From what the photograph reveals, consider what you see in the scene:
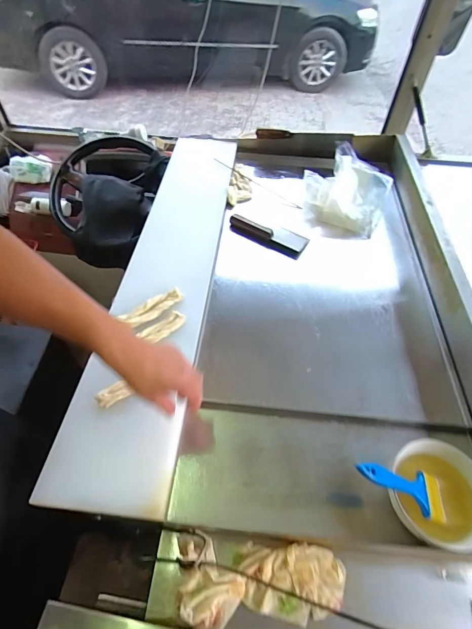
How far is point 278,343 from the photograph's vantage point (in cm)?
66.6

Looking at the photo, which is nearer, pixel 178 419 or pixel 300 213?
pixel 178 419

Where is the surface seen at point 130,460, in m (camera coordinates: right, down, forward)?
(-0.150, 0.206, 0.496)

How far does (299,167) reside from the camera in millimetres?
1085

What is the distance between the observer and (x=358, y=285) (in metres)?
0.892

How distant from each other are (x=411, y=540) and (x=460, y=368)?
31.3 centimetres

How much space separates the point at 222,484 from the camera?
1.684 feet

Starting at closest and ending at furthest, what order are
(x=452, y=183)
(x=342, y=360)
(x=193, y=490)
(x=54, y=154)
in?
1. (x=193, y=490)
2. (x=342, y=360)
3. (x=452, y=183)
4. (x=54, y=154)

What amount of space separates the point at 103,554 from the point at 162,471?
33.70 inches

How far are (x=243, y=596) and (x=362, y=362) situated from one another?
398mm

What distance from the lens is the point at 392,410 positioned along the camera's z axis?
573 mm

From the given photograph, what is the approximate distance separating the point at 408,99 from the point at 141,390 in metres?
1.207

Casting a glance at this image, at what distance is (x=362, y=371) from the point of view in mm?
621

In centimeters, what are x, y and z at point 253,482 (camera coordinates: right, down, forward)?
(2.6, 24.7, 51.5)

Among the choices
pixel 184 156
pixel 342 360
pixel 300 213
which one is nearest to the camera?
pixel 342 360

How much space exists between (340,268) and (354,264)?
0.119ft

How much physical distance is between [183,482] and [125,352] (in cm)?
22.6

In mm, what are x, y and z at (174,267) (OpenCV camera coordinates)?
(-174, -133, 991)

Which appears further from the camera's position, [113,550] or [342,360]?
[113,550]

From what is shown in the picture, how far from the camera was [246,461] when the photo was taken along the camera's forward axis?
0.536 m

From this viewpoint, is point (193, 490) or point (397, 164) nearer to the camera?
point (193, 490)

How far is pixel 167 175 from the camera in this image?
1.025m

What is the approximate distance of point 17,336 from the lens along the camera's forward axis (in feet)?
3.560
